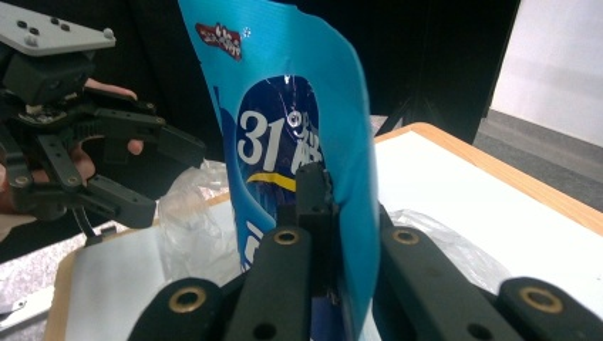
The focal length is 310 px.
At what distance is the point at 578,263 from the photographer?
0.956ft

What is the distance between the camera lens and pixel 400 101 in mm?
1466

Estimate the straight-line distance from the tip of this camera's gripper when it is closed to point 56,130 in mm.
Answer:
176

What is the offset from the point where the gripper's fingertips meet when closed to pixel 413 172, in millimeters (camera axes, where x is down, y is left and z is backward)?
(-3, -144, -308)

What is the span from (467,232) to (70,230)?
121.0cm

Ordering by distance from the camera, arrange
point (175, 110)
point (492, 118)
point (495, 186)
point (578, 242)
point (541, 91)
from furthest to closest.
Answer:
1. point (492, 118)
2. point (541, 91)
3. point (175, 110)
4. point (495, 186)
5. point (578, 242)

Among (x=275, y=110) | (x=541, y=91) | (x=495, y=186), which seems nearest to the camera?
(x=275, y=110)

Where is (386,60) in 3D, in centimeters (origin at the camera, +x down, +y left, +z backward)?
(-48.5, -37.4, -135.9)

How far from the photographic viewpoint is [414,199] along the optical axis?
14.94 inches

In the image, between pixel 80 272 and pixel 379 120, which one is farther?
pixel 379 120

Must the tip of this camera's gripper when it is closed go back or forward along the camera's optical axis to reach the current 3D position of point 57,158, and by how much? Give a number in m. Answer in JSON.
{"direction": "forward", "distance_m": 0.060}

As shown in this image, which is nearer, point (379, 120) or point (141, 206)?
point (141, 206)

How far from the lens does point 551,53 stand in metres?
1.347

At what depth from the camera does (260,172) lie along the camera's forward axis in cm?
12.9

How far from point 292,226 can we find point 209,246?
11.88 inches

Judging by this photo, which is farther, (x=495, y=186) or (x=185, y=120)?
(x=185, y=120)

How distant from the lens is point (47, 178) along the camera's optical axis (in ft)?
0.587

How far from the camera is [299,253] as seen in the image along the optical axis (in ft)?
0.217

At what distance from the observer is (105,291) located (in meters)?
0.314

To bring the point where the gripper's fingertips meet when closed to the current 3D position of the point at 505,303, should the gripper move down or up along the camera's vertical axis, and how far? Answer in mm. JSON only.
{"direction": "down", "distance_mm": 18}

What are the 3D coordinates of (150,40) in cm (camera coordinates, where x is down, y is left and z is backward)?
(-40.8, 47.3, -96.3)

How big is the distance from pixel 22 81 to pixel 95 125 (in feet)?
0.168

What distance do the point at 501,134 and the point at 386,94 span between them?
0.682 metres

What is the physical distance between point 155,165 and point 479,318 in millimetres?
1090

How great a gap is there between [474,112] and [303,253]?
55.24 inches

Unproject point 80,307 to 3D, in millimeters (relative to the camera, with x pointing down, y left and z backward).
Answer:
(135, 217, -302)

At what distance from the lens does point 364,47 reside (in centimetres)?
129.2
